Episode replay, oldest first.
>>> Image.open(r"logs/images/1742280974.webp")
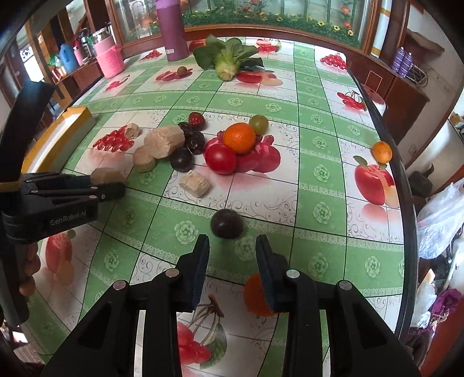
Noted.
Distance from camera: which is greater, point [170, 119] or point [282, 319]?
point [170, 119]
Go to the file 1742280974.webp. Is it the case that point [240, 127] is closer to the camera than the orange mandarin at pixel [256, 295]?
no
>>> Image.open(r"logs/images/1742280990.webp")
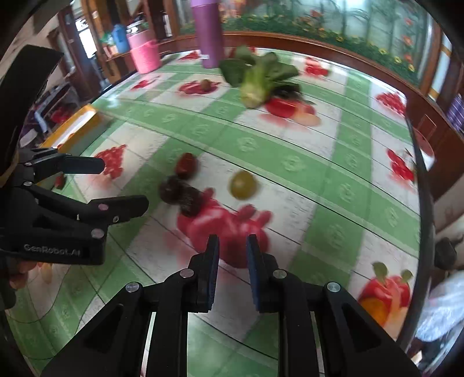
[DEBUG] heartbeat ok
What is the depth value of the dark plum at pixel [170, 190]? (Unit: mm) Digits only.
156
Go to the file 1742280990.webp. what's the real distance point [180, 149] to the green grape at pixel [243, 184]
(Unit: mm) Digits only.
102
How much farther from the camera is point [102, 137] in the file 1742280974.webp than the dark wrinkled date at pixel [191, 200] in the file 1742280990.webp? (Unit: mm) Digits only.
78
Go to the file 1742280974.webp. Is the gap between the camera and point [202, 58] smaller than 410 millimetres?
yes
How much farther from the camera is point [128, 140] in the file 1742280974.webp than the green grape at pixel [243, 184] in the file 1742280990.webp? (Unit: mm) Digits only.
68
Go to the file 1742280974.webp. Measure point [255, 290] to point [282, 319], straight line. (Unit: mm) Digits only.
41
